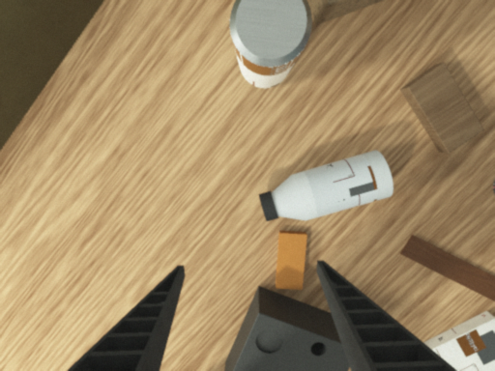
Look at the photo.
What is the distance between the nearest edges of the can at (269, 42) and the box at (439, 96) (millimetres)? Roughly 117 mm
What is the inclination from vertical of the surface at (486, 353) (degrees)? Roughly 90°
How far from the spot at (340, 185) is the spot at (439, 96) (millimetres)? Roughly 135 mm
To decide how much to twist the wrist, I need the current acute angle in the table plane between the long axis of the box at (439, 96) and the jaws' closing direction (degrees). Roughly 56°
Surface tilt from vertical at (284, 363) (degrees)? Roughly 90°
